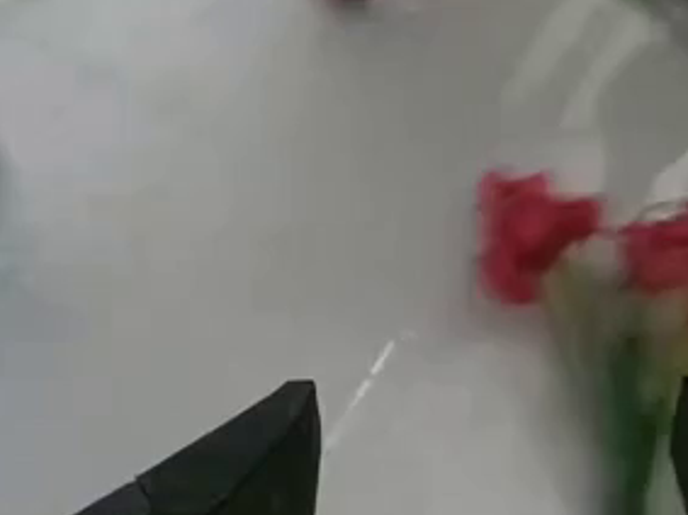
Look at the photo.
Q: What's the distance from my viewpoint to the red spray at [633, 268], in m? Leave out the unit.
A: 0.321
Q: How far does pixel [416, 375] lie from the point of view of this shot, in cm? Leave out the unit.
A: 30.1
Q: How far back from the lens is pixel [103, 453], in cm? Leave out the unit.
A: 26.2
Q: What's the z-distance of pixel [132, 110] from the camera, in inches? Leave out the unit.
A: 14.7
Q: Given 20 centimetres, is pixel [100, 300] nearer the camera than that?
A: no
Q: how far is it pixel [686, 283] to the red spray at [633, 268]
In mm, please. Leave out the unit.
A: 25
